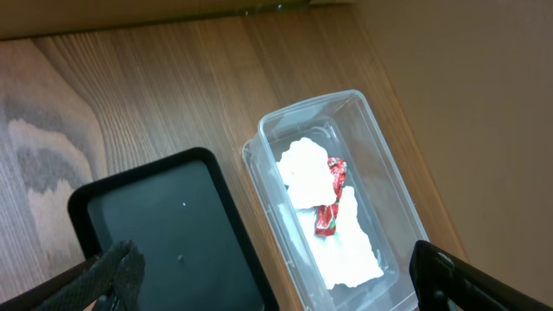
gripper tip distance to the black tray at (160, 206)	34 centimeters
